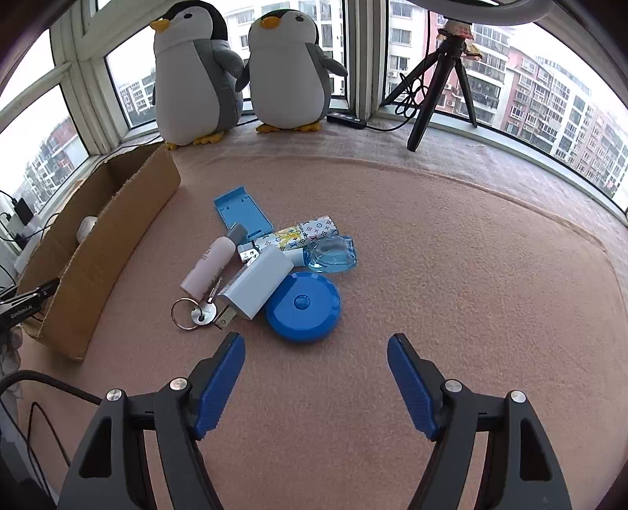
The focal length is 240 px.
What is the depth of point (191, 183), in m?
0.267
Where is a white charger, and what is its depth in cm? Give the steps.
Pixel: (249, 289)
Edges: (234, 275), (264, 303)
Span in the image = √((264 - 234)² + (303 - 275)²) = 41 px
Actual span ≈ 2.5 cm
Depth = focal length × actual span / span in the image = 240 × 2.5 / 41 = 14.6 cm
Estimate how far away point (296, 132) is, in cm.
32.8
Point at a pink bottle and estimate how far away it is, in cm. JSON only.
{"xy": [216, 257], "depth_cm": 17.3}
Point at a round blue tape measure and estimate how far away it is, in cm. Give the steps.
Pixel: (304, 307)
Edges: (283, 336), (327, 278)
Span in the image = √((327 - 283)² + (336 - 278)²) = 73 px
Actual span ≈ 4.8 cm
Depth = focal length × actual span / span in the image = 240 × 4.8 / 73 = 15.8 cm
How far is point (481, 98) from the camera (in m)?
0.281
